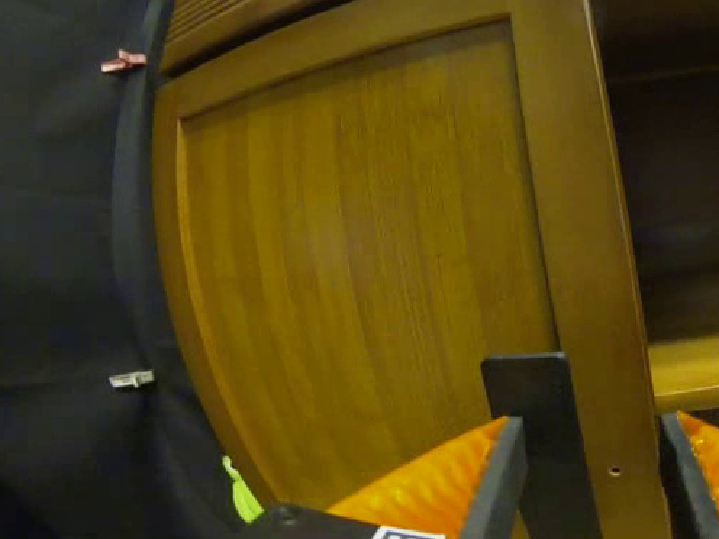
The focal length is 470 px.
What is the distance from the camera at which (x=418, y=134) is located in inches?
7.44

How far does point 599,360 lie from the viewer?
16.1 centimetres

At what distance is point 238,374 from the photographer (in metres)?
0.28

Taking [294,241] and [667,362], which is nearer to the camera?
[667,362]

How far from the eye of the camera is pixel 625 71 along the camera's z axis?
367 mm

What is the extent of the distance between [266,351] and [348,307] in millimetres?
70

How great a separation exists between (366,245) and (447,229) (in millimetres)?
41

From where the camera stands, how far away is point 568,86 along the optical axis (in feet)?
0.49

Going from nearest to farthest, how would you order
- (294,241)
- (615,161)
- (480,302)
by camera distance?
(615,161)
(480,302)
(294,241)

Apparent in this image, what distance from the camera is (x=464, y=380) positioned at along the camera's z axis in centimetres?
19.8

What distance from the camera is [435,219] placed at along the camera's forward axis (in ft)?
0.63

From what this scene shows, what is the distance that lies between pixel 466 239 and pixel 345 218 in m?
0.06

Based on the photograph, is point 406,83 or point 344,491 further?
point 344,491

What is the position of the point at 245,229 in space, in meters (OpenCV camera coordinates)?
(-0.064, -0.022, 0.252)

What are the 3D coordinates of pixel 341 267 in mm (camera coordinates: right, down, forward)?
(-9, -1, 221)

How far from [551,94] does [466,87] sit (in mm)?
37

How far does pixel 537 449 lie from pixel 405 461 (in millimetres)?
100

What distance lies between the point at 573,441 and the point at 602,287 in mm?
67

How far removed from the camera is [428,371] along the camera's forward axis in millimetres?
206

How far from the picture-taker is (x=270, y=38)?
227mm

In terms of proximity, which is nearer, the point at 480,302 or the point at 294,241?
the point at 480,302

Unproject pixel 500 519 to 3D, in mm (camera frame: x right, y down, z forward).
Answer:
(26, 72, 99)

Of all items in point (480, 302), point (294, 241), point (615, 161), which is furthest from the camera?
point (294, 241)
